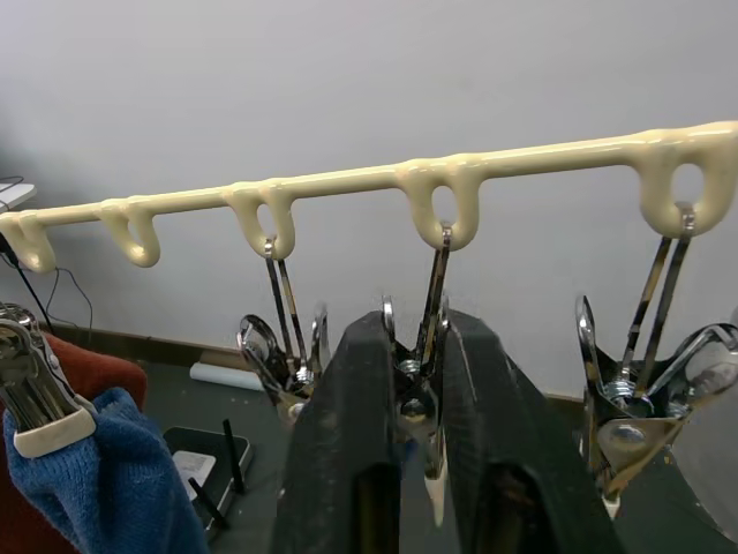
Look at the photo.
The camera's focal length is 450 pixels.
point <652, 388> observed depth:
11.6 cm.
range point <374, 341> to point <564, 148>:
6.4 cm.
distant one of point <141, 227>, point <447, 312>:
Point <141, 227>.
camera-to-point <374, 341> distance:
8.4 cm.
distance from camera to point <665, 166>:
10.1 cm.
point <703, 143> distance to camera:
9.7 cm.
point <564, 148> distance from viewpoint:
10.4 cm.
